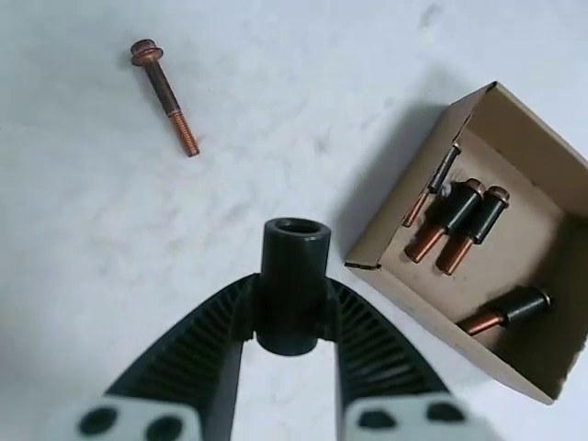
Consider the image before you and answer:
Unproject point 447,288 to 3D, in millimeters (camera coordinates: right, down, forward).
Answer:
(114, 53, 301)

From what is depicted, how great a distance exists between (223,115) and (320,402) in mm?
197

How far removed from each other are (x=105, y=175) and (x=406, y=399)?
226 millimetres

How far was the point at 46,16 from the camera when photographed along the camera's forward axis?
0.822ft

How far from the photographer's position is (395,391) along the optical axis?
8.2 centimetres

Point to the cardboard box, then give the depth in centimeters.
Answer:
(514,120), 28.2 centimeters

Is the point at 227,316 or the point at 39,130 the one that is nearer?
the point at 227,316

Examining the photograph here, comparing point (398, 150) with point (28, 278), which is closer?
point (28, 278)

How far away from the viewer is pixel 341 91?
0.287 meters

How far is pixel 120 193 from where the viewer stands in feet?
0.830

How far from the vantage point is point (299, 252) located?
0.113 m

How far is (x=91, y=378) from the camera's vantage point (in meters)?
0.244

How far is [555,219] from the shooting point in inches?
12.84

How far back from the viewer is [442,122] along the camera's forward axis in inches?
11.63

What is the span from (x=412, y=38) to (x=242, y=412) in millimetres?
280

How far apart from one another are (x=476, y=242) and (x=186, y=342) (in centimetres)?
25.0

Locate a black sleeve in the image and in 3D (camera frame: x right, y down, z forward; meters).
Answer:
(294, 276), at (0.001, 0.017, 0.115)

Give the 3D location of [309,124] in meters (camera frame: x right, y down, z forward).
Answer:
(0.013, -0.060, 0.281)

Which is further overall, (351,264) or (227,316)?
(351,264)

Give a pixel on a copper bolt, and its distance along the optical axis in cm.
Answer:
[164, 96], 25.1 cm
